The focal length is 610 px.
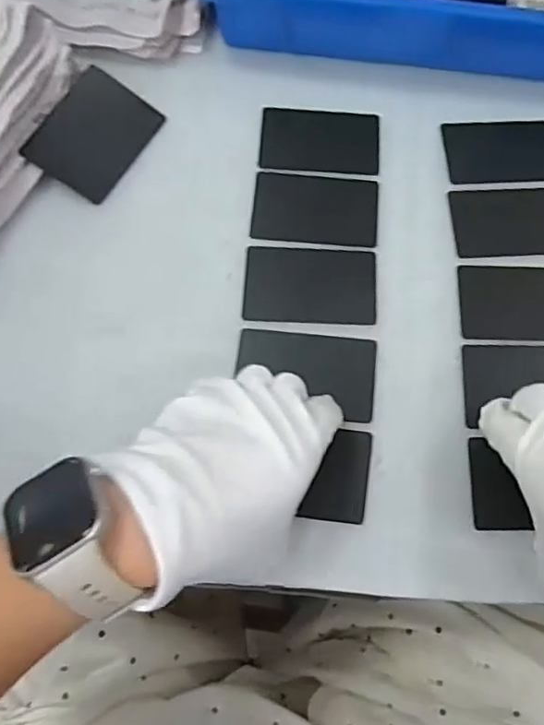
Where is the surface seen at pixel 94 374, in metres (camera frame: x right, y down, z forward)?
(-0.111, 0.008, 0.409)

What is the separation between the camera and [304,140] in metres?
0.431

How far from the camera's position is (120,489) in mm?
259

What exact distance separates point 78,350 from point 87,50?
0.676 feet

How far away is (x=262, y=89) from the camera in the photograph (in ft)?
1.459

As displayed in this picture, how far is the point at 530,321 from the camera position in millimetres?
381

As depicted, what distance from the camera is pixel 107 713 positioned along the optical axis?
44.2 cm

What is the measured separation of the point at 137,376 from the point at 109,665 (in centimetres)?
19.0

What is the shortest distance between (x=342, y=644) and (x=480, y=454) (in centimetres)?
19.8

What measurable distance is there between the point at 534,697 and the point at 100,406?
1.130 feet

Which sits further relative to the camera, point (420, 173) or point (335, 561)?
point (420, 173)

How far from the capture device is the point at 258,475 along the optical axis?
27.5cm

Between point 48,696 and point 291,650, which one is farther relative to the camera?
point 291,650

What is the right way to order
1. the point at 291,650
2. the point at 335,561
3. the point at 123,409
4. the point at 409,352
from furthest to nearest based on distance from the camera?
the point at 291,650 → the point at 123,409 → the point at 409,352 → the point at 335,561

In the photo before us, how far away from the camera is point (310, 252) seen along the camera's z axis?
15.94 inches

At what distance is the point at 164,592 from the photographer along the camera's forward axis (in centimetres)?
25.5

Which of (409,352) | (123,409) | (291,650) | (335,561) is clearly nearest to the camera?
(335,561)

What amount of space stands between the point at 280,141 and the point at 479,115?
14.9cm

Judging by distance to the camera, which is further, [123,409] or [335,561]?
[123,409]

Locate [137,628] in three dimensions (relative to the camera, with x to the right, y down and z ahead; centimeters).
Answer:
(-8.9, 18.1, 43.6)

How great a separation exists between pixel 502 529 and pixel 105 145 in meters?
0.353

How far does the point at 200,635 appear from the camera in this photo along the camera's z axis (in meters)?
0.483

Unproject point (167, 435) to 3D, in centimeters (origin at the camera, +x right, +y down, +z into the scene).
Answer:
(-4.6, 3.3, 28.7)
